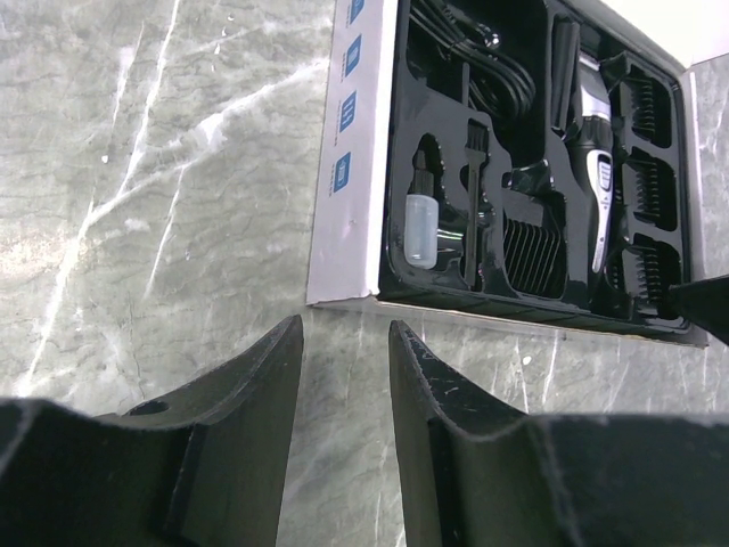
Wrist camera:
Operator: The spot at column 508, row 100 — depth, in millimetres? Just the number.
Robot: 249
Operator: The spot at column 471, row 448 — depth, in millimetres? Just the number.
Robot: 44
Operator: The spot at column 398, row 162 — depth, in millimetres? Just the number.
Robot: 187
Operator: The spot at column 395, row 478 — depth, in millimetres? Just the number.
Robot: 236
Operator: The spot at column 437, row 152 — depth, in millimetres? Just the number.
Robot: 203
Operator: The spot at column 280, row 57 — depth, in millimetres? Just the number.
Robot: 227
